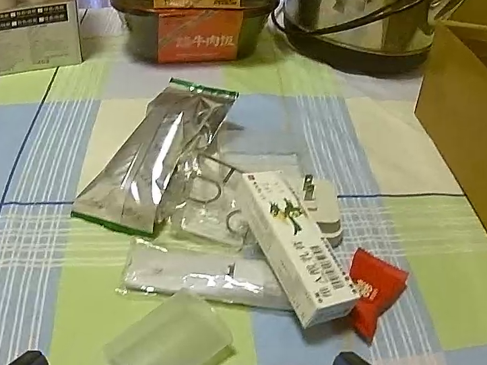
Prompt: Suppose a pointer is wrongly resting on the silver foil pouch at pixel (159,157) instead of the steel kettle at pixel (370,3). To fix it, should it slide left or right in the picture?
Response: Right

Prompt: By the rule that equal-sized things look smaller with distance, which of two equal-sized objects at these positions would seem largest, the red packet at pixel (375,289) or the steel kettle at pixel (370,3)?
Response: The red packet

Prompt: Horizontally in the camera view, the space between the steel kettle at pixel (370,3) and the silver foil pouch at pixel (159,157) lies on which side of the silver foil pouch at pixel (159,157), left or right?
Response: Right

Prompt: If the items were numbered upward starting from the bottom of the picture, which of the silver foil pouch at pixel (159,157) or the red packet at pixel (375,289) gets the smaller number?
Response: The red packet

